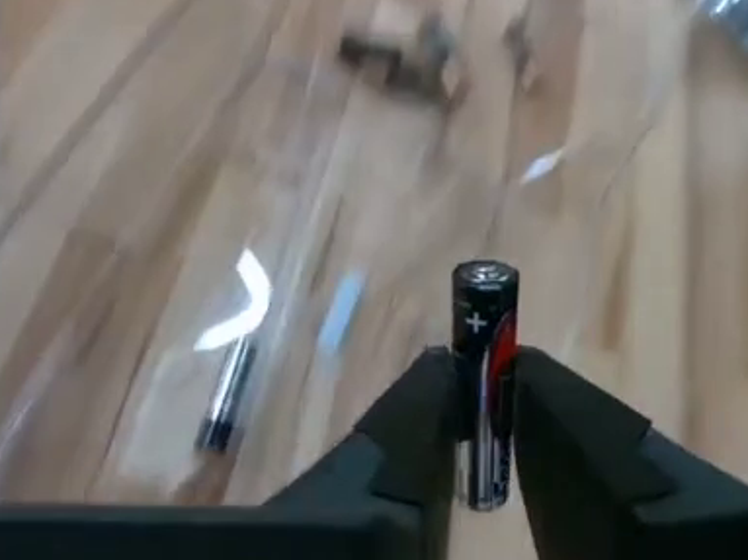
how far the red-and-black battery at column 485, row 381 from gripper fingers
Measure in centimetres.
0.7 cm
